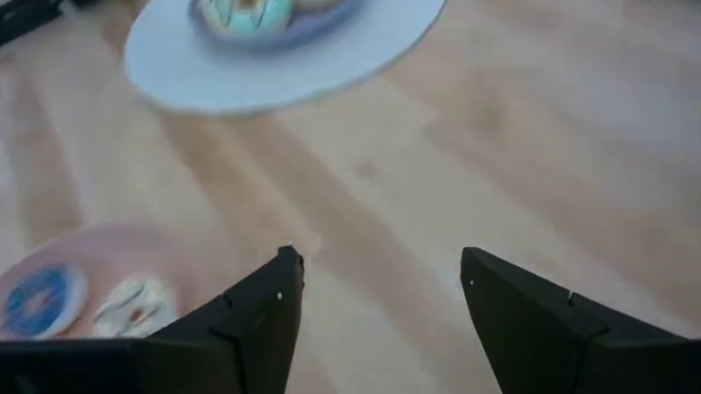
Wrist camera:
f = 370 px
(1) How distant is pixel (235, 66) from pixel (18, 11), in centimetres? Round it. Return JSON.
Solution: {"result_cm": 38}
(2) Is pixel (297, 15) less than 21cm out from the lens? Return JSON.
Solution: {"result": false}
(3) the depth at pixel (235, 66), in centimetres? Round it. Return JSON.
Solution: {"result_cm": 36}
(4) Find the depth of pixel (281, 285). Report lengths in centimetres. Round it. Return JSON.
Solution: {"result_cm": 8}
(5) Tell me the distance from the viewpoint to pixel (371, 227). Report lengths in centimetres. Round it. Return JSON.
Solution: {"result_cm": 24}
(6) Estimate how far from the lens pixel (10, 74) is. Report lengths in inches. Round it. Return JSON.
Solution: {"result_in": 18}
